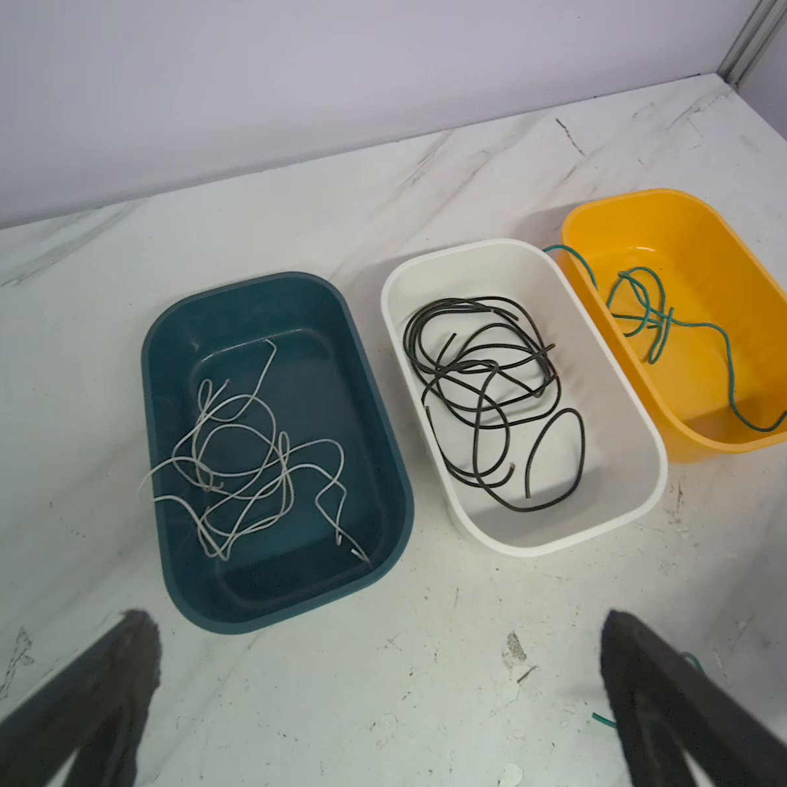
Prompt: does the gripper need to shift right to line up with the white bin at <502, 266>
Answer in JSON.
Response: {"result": true}

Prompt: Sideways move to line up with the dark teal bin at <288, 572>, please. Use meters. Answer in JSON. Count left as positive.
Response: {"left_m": 0.069}

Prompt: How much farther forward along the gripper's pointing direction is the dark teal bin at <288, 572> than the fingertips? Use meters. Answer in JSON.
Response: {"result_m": 0.178}

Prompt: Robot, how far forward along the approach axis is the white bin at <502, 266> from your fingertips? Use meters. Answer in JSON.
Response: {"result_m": 0.357}

